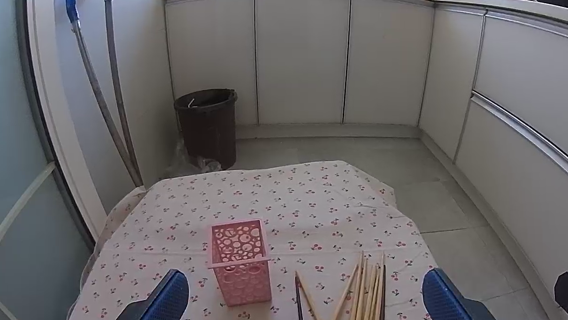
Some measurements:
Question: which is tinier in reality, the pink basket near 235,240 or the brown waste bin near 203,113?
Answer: the pink basket

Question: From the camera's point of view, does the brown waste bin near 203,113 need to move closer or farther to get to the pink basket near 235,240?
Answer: closer

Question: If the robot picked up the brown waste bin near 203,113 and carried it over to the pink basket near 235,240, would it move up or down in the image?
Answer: down

